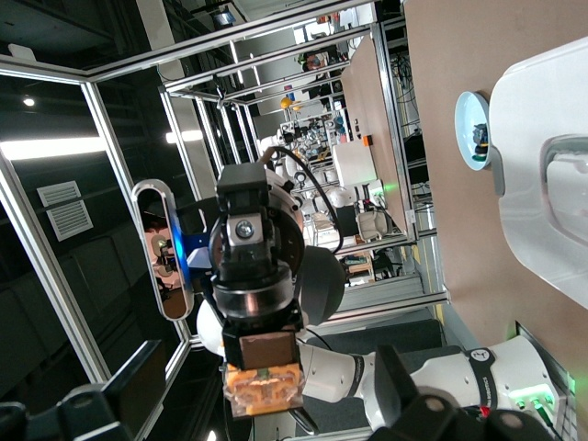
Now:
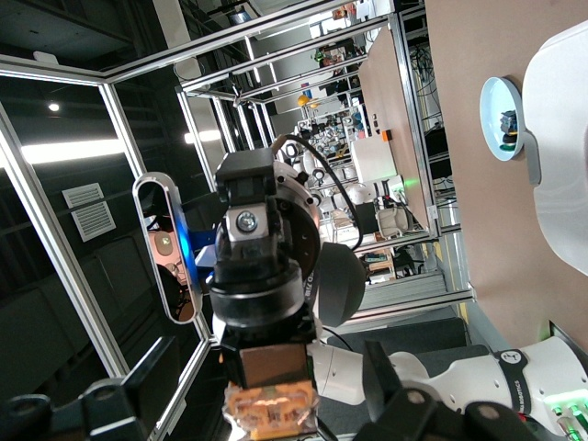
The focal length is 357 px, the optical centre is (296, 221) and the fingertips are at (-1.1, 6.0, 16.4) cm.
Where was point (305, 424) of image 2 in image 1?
[293, 401]
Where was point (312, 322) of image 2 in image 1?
[300, 314]
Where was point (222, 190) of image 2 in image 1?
[222, 201]
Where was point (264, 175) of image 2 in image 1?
[259, 188]
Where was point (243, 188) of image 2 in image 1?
[241, 200]
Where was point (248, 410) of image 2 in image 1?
[245, 389]
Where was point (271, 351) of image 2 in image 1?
[266, 338]
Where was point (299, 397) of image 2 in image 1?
[288, 377]
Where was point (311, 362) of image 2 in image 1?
[298, 349]
